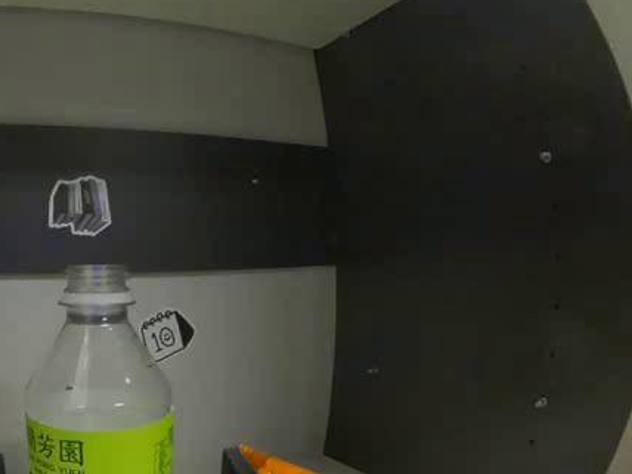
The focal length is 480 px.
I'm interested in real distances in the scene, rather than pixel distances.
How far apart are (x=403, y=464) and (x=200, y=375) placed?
192mm

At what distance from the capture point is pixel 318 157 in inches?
16.61

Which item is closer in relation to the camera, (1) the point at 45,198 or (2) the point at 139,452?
(2) the point at 139,452

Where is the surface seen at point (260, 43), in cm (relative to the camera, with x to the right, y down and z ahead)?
(-3.7, -19.9, 40.2)

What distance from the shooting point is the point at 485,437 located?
290 mm

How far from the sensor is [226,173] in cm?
36.1

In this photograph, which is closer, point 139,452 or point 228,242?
point 139,452

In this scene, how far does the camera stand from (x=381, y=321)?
0.386m

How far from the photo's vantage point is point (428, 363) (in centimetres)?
34.3

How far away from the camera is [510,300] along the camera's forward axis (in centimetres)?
29.1

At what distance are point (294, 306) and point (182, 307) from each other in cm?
10.3

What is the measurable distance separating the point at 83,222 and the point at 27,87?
0.394 feet

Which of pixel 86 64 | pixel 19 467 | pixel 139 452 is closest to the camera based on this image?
pixel 139 452

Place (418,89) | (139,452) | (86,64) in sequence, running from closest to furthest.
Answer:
(139,452)
(86,64)
(418,89)

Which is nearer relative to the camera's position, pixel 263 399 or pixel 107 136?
pixel 107 136

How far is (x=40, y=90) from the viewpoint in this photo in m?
0.277

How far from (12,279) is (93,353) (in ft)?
0.503

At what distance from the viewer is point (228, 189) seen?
36.1 cm

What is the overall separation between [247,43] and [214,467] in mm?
417

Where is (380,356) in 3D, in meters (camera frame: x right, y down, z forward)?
(0.059, 0.109, 0.384)

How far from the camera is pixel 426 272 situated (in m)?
0.351

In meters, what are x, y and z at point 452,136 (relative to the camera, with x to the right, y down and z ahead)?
(0.104, -0.077, 0.327)

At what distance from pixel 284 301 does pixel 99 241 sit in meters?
0.164
